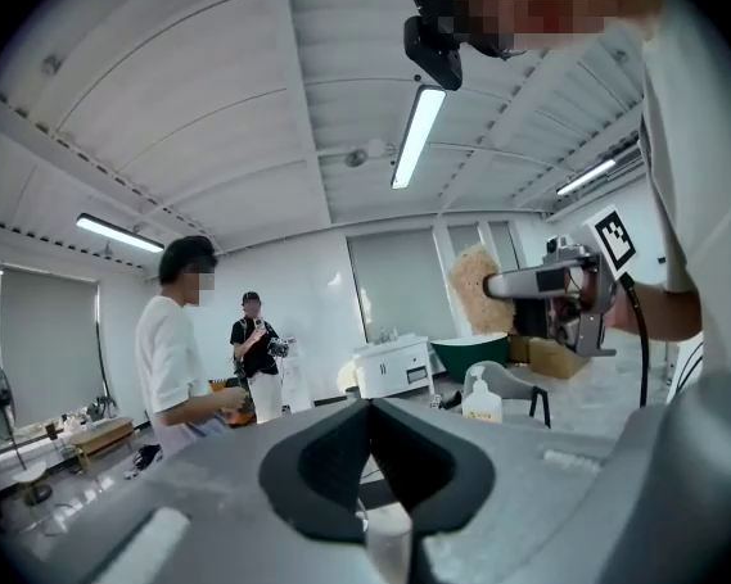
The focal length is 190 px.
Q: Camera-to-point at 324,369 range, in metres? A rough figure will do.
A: 2.72
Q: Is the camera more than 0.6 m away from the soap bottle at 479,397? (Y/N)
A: N.
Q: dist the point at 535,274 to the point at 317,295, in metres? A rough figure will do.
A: 2.81
